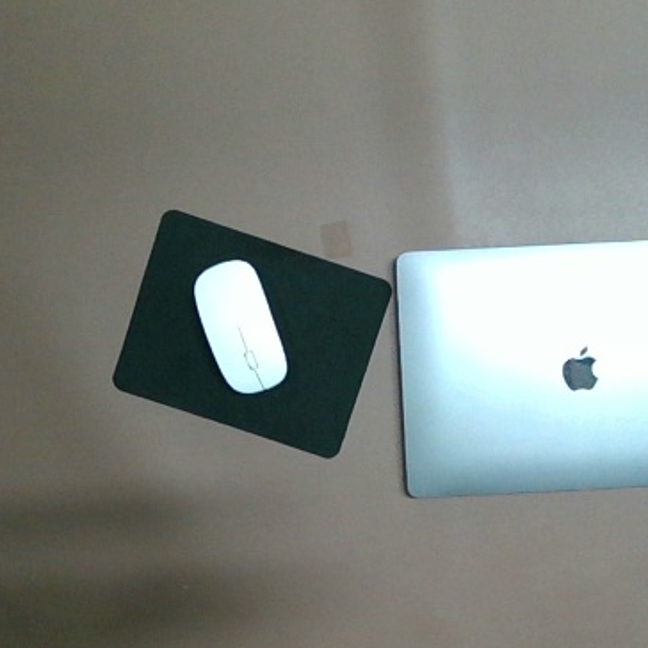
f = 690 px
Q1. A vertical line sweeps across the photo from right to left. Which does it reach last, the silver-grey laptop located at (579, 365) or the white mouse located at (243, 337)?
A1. the white mouse

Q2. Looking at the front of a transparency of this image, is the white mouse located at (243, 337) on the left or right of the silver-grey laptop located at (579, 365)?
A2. left

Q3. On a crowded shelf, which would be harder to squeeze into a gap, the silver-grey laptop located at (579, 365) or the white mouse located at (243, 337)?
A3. the silver-grey laptop

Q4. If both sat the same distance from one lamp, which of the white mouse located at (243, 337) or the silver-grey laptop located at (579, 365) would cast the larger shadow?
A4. the silver-grey laptop

